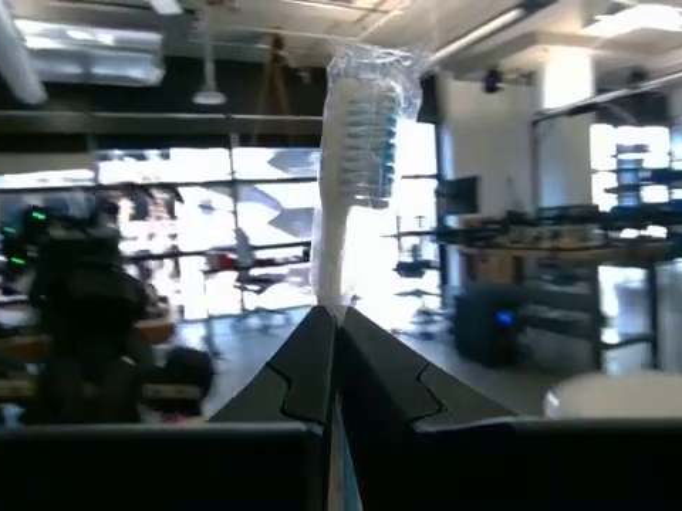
I'm trying to figure out if the plastic-wrapped toothbrush at (360, 128) or point (593, 219) is closer to the camera. Which?
(A) point (593, 219)
(B) the plastic-wrapped toothbrush at (360, 128)
=> B
How far back from the lens is point (10, 135)?
(A) 356 centimetres
(B) 194 centimetres
=> A
What is the depth value of point (212, 114)?
(A) 689 centimetres
(B) 179 centimetres
(C) 280 centimetres
(D) 439 centimetres
=> D
How far off is point (164, 129) from whoever took this picture?
(A) 829 centimetres
(B) 1641 centimetres
(C) 3247 centimetres
(D) 419 centimetres
=> D
I'd like the distance from the camera to point (556, 348).
(A) 351 centimetres
(B) 166 centimetres
=> A
Would you say point (551, 220) sits under 200 centimetres away from the camera?
(A) No
(B) Yes
=> A
